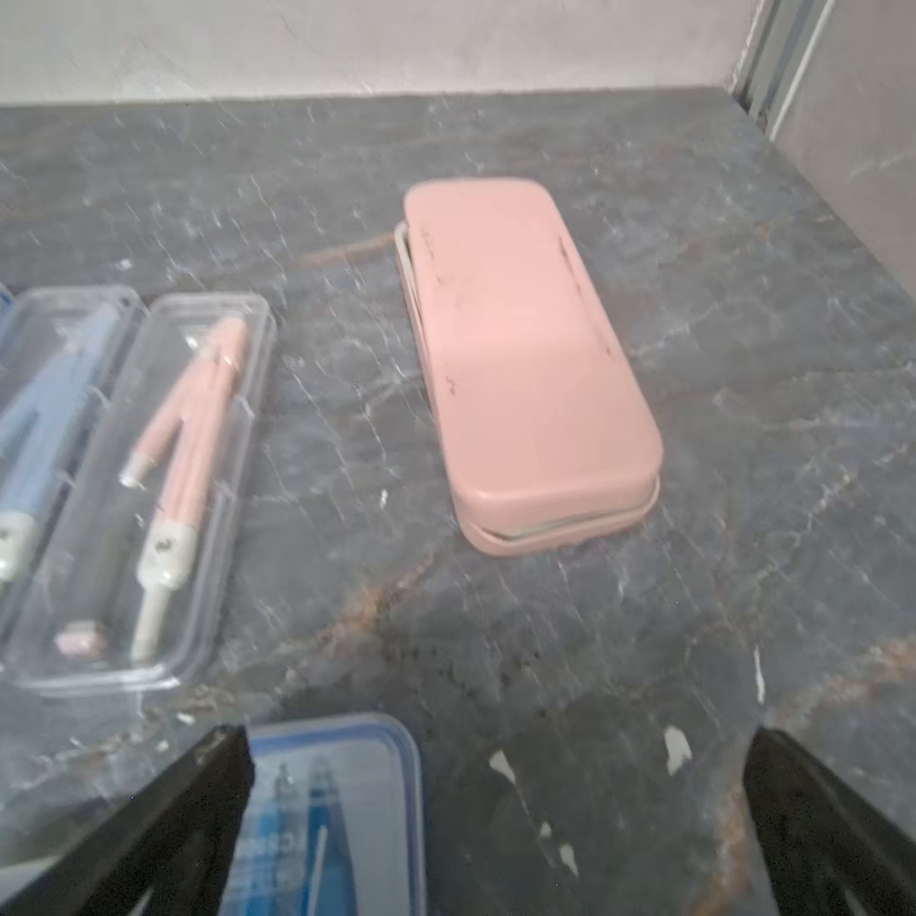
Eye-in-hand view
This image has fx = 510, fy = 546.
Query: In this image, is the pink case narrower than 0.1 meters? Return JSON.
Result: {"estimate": true}
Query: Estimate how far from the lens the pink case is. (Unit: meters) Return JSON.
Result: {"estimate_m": 0.183}
